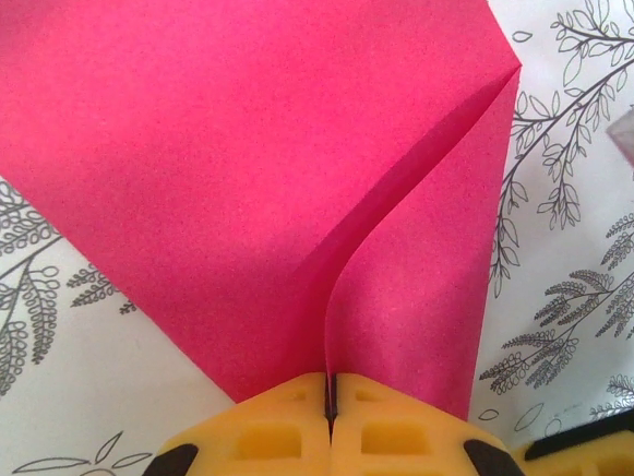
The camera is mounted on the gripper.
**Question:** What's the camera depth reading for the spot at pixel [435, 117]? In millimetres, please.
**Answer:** 92

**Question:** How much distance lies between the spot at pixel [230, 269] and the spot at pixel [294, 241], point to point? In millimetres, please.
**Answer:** 13

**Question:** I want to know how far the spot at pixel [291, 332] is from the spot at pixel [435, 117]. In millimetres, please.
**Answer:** 55

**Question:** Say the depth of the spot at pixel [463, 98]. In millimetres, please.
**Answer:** 94

